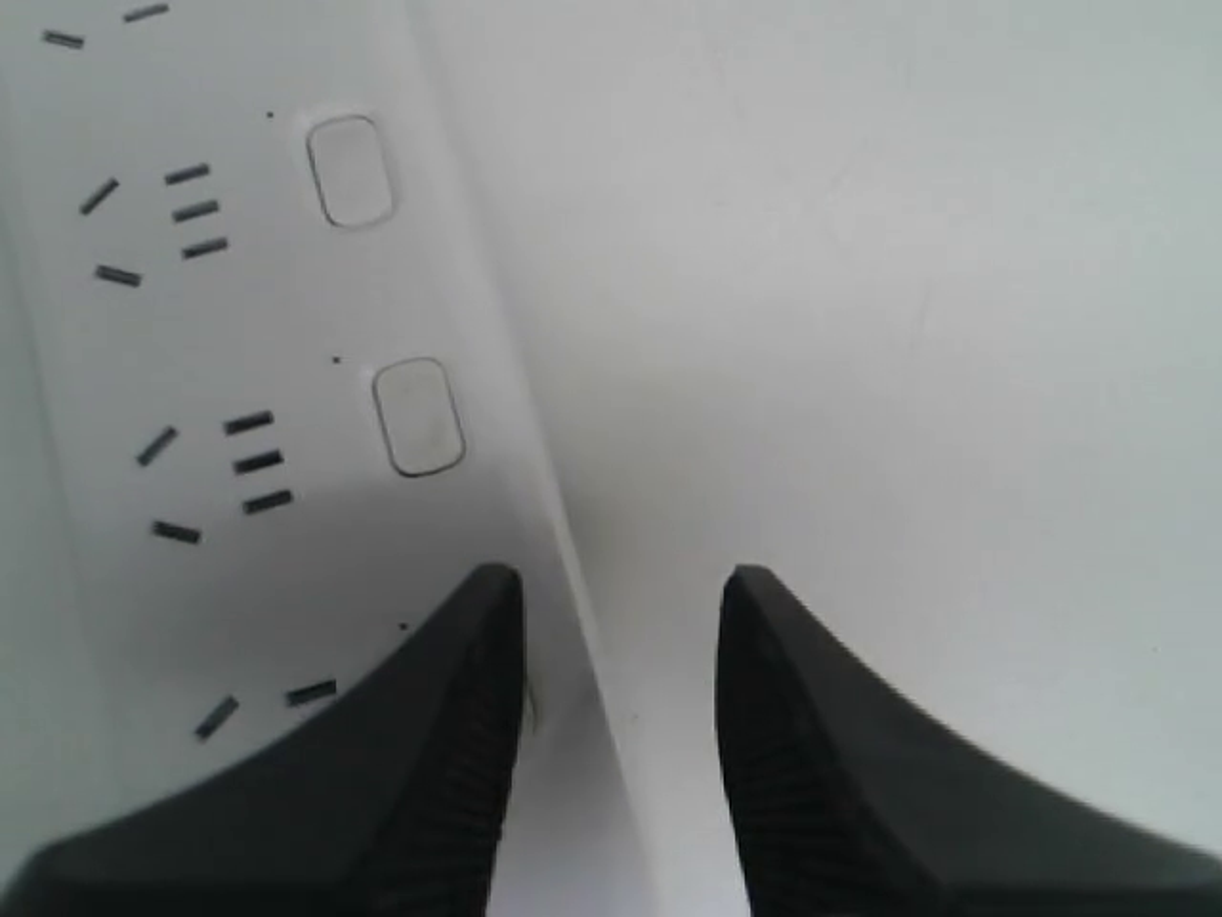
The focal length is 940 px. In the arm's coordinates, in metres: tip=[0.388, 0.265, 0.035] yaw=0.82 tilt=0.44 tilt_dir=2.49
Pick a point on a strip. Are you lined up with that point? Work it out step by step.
Strip: pixel (149, 449)
Where the gripper would land: (624, 633)
Offset right in the picture ≈ -0.074 m
Offset up in the picture ≈ 0.029 m
Picture right, in the arm's axes = (cos(yaw), sin(yaw)) = (cos(0.82), sin(0.82)) = (0.682, 0.731)
Picture up, in the arm's axes = (-sin(yaw), cos(yaw)) = (-0.731, 0.682)
Move = offset right · picture right + offset up · picture up = -0.074 · (0.682, 0.731) + 0.029 · (-0.731, 0.682) = (-0.072, -0.034) m
Goal = tip + move = (0.388, 0.265) + (-0.072, -0.034) = (0.316, 0.231) m
Distance to move = √((-0.072)² + (-0.034)²) = 0.080 m
Lined up (within 0.02 m)? 0.080 ≥ 0.02, so no
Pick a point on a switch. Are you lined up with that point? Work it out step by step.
Switch: pixel (413, 396)
Where the gripper would land: (624, 633)
Offset right in the picture ≈ -0.035 m
Offset up in the picture ≈ 0.039 m
Picture right, in the arm's axes = (cos(yaw), sin(yaw)) = (cos(0.82), sin(0.82)) = (0.682, 0.731)
Picture up, in the arm's axes = (-sin(yaw), cos(yaw)) = (-0.731, 0.682)
Move = offset right · picture right + offset up · picture up = -0.035 · (0.682, 0.731) + 0.039 · (-0.731, 0.682) = (-0.052, 0.001) m
Goal = tip + move = (0.388, 0.265) + (-0.052, 0.001) = (0.336, 0.266) m
Distance to move = √((-0.052)² + 0.001²) = 0.052 m
Lined up (within 0.02 m)? 0.052 ≥ 0.02, so no
